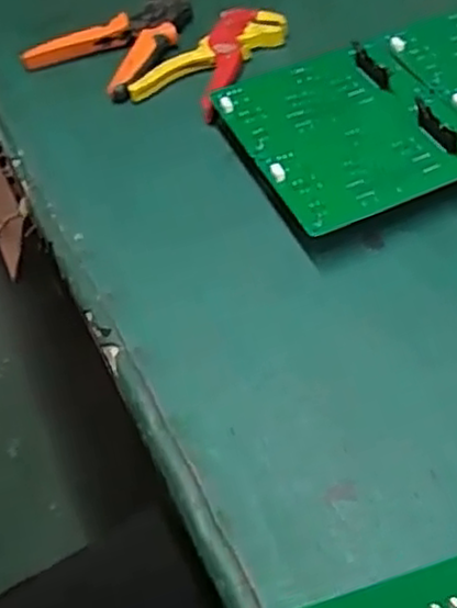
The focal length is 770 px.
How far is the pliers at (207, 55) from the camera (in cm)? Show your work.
Edges: (136, 103), (260, 9)
Physical span parallel to the image plane ≈ 15.1 cm
Apparent span = √((260 - 136)² + (103 - 9)²) = 156 px
Distance from the camera = focal length · physical span / apparent span = 770 · 15.1 / 156 = 74.5 cm
